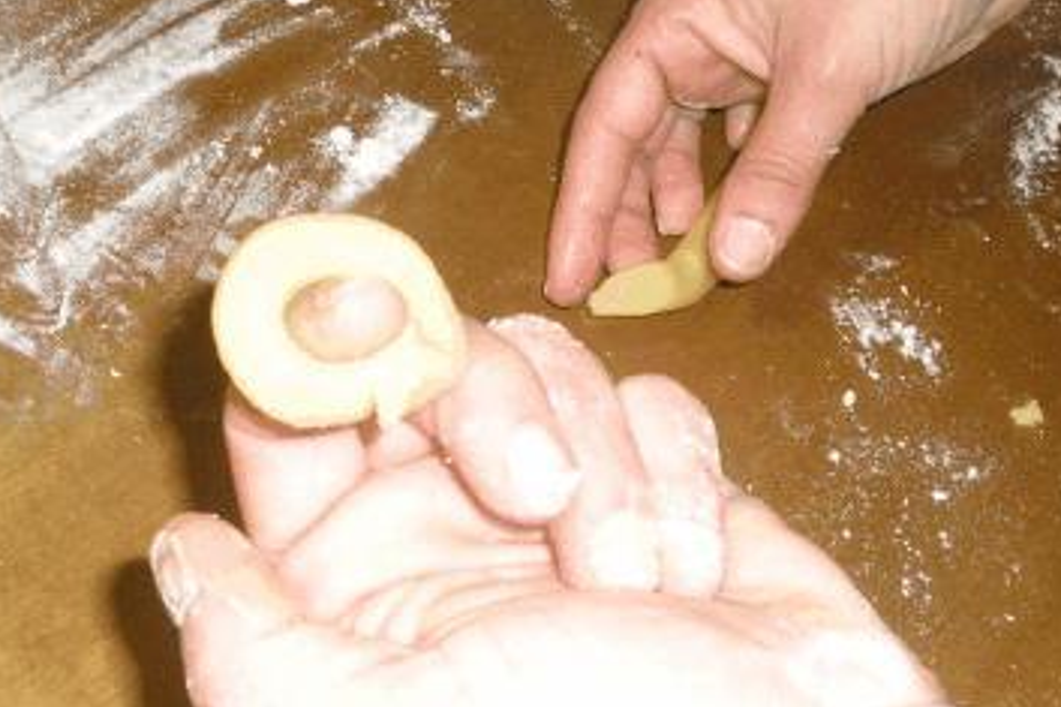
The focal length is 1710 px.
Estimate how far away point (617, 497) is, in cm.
28.4
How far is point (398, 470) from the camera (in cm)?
31.6
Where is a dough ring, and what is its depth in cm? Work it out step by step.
Pixel: (320, 377)
Edge pixels: (217, 290), (461, 356)
Apparent size = sqrt((461 - 217)^2 + (356 - 290)^2) = 253 px
Physical size ≈ 4.0 cm
Depth = focal length * physical size / apparent size = 1710 * 4.0 / 253 = 27.0 cm
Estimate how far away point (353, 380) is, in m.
0.268
